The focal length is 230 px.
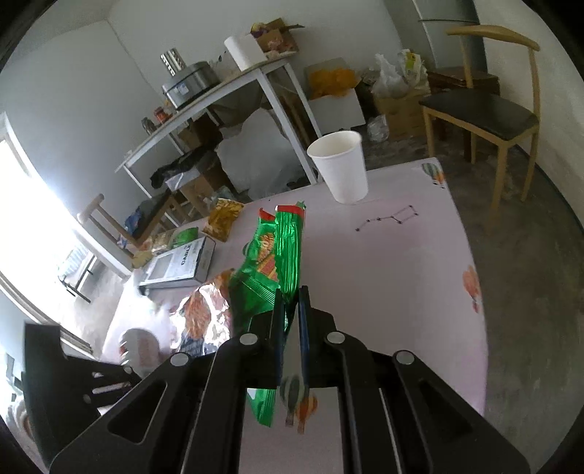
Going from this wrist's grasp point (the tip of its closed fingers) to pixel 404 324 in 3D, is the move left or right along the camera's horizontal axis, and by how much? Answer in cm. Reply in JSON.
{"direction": "right", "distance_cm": 10.2}

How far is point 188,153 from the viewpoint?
136.9 cm

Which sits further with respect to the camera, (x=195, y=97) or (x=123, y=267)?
(x=123, y=267)

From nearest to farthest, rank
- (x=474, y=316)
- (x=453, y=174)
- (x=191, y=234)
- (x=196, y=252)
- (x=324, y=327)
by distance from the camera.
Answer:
(x=324, y=327), (x=474, y=316), (x=196, y=252), (x=191, y=234), (x=453, y=174)

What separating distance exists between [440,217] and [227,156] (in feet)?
4.575

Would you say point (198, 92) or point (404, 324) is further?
point (198, 92)

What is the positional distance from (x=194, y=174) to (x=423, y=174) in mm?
1347

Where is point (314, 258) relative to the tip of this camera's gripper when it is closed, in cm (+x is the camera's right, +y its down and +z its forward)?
(2.8, -1.5, 13.9)

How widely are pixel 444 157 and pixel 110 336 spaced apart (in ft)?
4.960

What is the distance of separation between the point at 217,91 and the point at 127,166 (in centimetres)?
87.1

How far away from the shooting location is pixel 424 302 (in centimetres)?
17.6

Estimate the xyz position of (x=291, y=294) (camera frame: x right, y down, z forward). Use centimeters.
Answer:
(0.1, 2.9, 11.9)

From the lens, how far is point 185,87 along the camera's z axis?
84.2 centimetres

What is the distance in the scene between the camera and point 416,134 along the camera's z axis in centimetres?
112.0

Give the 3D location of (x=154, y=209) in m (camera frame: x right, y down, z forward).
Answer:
(-0.708, -0.167, 1.012)

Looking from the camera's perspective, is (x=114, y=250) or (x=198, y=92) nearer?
(x=198, y=92)

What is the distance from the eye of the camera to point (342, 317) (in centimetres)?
20.5

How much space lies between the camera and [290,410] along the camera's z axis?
159 mm

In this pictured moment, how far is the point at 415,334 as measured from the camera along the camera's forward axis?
161 mm

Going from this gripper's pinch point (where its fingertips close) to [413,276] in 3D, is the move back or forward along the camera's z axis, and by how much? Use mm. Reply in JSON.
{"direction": "forward", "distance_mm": 69}

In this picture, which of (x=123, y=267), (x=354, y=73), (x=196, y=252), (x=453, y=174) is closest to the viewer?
(x=196, y=252)

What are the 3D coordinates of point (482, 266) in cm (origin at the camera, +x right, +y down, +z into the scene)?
(64.3, 8.4, 54.1)

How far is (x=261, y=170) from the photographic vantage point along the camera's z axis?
144.3cm

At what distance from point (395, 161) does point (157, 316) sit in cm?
123.5

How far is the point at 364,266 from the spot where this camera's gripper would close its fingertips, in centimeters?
13.0

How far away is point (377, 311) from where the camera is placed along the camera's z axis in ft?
0.633

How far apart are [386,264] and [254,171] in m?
1.367
